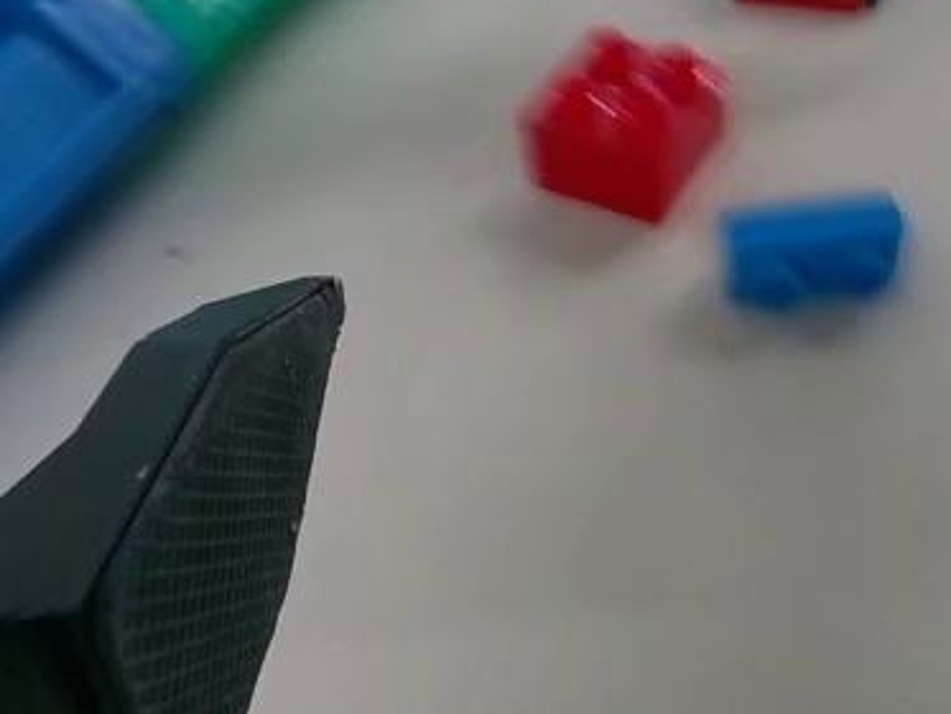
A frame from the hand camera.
Q: How far away does the red block @ (625, 123) sit from the point where this was shot (inches)? Just the number.
A: 7.8
Q: What width must the gripper clear to close on the red block @ (625, 123) (inches)? Just the number.
A: 1.4
